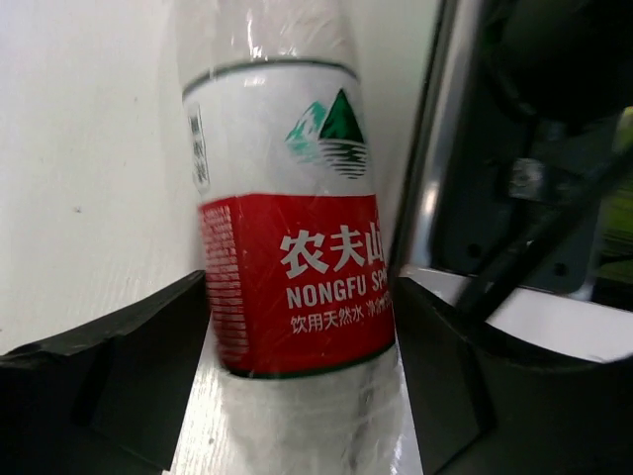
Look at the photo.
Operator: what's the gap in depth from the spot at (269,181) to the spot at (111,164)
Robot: About 54 mm.
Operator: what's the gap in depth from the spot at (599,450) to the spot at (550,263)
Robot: About 123 mm.
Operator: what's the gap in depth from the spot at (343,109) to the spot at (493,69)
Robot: About 51 mm.
